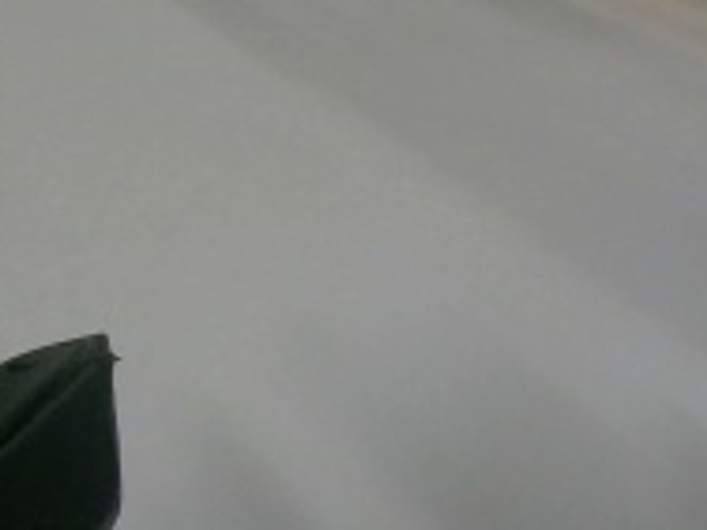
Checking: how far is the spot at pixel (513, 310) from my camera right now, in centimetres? 17.5
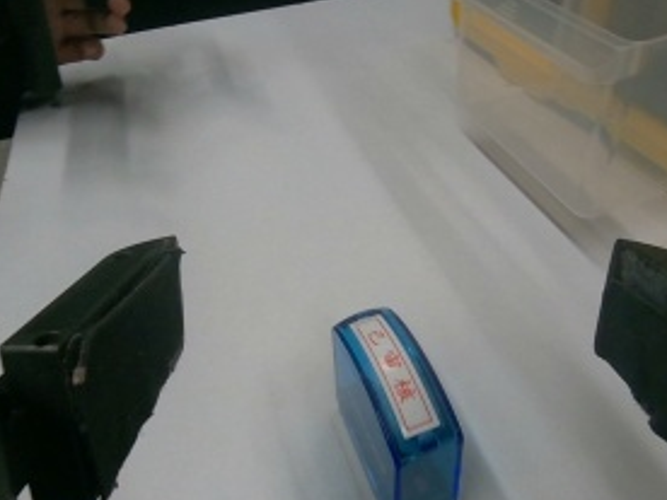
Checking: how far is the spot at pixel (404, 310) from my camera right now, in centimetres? 22.8
